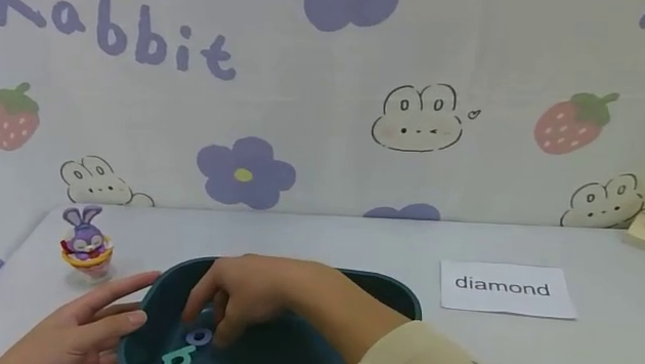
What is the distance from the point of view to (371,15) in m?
0.53

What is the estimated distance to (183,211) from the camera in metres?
0.70

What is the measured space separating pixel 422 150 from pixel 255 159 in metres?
0.20

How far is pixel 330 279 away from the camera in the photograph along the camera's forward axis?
0.39 m

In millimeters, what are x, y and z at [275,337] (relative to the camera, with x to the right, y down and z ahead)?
(-42, 155, 464)

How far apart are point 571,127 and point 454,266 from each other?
203mm

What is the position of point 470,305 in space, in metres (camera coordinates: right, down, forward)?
(0.153, 0.141, 0.542)

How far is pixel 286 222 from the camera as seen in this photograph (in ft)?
2.24

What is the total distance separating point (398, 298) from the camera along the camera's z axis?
1.493 ft

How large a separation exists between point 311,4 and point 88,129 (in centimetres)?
31.9

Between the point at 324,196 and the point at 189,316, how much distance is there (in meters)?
0.26

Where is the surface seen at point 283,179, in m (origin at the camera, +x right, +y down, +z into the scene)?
(-0.047, -0.003, 0.655)

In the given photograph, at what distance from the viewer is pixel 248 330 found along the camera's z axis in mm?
467

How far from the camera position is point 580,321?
52.2cm

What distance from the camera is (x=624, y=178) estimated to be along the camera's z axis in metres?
0.63

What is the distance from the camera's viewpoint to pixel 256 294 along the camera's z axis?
0.40 m
